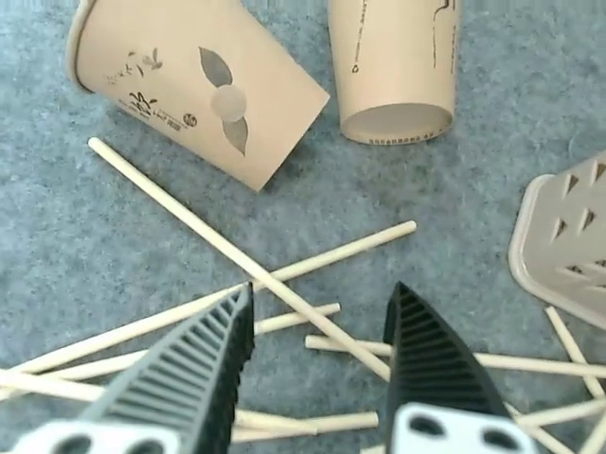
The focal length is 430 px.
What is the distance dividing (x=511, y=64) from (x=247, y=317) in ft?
0.668

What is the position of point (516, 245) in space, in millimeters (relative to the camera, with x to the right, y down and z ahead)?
(103, 7, 205)

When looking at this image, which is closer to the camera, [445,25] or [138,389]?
[138,389]

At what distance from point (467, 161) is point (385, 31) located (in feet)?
0.265

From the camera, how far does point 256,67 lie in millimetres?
149

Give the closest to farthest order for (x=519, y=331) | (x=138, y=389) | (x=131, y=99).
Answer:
1. (x=138, y=389)
2. (x=131, y=99)
3. (x=519, y=331)

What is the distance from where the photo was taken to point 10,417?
0.533 ft

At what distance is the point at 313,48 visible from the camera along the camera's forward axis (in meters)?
0.213

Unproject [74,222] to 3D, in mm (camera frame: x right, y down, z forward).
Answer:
(-95, -3, 179)

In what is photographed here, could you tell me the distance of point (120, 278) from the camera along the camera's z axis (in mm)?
178

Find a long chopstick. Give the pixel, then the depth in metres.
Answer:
[238,255], 0.181 metres

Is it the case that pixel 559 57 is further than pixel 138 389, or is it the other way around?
pixel 559 57

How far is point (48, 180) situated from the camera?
0.595 feet

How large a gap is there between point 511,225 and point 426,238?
45mm

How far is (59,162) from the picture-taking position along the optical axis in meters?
0.183

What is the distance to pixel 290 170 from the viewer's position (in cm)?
19.8

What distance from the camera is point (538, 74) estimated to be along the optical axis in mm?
231

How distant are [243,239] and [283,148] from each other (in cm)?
5.1
